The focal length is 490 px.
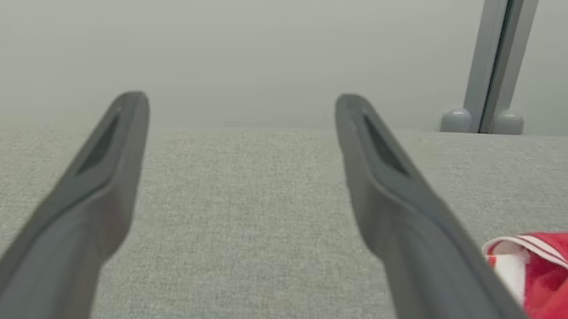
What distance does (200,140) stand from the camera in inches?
15.48

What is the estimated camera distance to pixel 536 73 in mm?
661

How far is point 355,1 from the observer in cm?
60.7

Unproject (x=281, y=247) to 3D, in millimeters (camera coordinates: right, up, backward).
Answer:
(-1, -48, -284)

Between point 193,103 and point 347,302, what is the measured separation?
0.494 m

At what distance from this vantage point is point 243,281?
26.2 centimetres

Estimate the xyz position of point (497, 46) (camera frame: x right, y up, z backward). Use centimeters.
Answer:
(28.3, 15.0, -64.7)

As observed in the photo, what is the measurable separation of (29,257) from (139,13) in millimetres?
614

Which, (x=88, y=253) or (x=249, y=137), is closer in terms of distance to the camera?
(x=88, y=253)

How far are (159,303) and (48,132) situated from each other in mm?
234

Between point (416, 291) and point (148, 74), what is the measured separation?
652 mm

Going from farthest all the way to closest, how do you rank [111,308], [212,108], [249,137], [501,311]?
[212,108], [249,137], [111,308], [501,311]

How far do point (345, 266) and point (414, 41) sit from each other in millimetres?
443

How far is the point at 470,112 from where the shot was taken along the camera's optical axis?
0.697 m

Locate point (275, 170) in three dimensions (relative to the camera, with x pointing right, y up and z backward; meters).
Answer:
(-0.006, -0.007, -0.354)

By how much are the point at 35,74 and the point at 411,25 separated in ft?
1.738

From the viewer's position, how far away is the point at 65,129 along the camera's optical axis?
0.413 meters

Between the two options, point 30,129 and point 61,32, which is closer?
point 30,129

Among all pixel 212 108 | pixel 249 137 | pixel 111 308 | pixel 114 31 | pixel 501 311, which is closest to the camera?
pixel 501 311

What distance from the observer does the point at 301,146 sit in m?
0.386

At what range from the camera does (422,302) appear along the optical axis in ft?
0.227

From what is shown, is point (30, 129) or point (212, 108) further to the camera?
point (212, 108)

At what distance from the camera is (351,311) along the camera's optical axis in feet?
0.813
